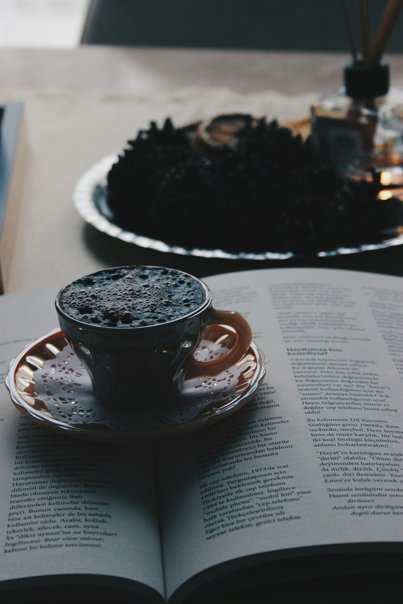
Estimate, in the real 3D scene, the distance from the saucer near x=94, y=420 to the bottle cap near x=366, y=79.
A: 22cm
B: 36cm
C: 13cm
B
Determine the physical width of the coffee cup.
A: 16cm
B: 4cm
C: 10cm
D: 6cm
D
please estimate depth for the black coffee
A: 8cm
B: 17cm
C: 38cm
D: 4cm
C
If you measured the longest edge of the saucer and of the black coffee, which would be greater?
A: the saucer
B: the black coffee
A
